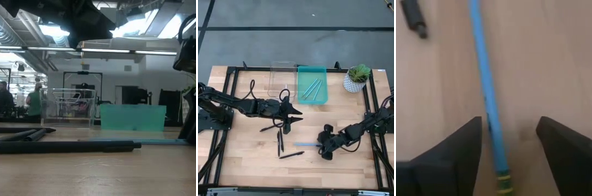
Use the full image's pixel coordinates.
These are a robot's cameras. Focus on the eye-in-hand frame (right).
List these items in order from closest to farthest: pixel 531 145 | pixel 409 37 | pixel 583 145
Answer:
pixel 583 145, pixel 531 145, pixel 409 37

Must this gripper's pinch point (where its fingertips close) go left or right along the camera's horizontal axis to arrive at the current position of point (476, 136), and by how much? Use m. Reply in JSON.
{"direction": "left", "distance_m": 0.022}

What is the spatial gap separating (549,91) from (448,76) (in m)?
0.061

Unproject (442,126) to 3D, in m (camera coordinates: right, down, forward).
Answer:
(-0.029, 0.016, 0.100)

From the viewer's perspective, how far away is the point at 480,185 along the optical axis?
0.092 metres

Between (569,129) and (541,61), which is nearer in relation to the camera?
(569,129)

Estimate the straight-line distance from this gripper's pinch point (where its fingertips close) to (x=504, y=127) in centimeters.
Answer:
1.3

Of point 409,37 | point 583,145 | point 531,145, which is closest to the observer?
point 583,145

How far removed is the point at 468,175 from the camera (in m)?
0.074

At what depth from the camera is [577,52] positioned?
0.353ft

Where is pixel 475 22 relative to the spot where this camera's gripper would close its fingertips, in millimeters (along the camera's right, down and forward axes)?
(-26, -68, 6)

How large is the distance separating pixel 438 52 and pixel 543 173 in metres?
0.094

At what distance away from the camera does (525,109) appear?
0.100 m

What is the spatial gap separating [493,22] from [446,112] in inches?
2.56

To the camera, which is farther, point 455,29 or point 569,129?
point 455,29

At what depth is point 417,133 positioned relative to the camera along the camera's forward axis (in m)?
0.100

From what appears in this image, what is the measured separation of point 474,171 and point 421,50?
80 mm

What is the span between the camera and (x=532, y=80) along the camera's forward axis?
10.4 centimetres

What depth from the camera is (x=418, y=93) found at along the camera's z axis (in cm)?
10.5

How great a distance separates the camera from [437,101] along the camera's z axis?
0.340 ft

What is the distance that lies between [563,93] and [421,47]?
0.093m

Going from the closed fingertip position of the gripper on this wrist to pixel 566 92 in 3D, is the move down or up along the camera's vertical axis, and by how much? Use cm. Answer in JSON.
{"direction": "up", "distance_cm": 2.2}

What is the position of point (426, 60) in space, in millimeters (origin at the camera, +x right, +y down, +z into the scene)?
(-42, -23, 110)

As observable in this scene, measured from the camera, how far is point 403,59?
111mm

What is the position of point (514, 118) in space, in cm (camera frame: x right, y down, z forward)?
(1.2, 1.2, 9.9)
